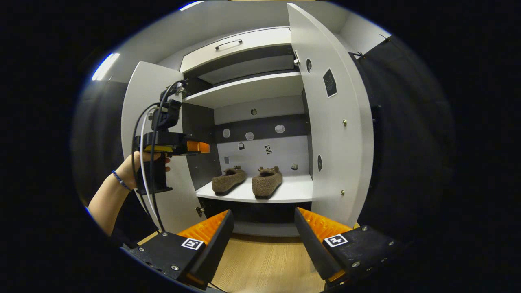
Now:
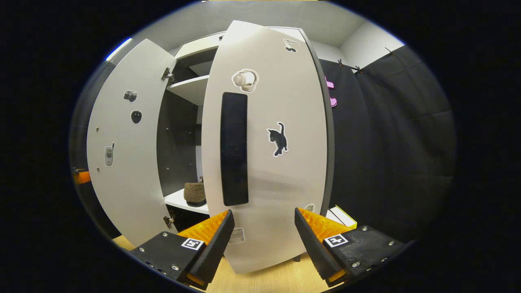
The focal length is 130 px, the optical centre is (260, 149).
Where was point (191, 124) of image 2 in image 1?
[210, 126]
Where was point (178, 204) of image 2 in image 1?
[208, 195]
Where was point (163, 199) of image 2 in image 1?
[194, 193]
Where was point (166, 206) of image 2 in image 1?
[197, 198]
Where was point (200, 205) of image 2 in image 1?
[226, 194]
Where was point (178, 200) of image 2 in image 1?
[208, 191]
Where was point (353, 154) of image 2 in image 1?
hidden
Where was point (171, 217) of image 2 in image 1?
[202, 207]
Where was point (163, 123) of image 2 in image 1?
[187, 131]
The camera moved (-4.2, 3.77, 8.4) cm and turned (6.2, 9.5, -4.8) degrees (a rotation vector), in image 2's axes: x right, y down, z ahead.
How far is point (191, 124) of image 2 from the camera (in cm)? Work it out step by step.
In image 1: (210, 126)
Lens distortion: too large to triangulate
Depth by eye ≈ 57.4 cm
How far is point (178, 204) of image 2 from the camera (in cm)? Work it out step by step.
In image 1: (208, 195)
Lens distortion: too large to triangulate
Depth by eye ≈ 33.7 cm
